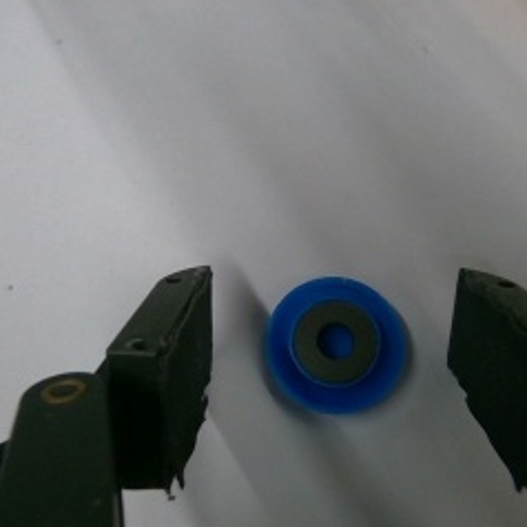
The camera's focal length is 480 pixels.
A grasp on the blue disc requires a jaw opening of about three centimetres.
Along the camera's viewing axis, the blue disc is ten centimetres out.
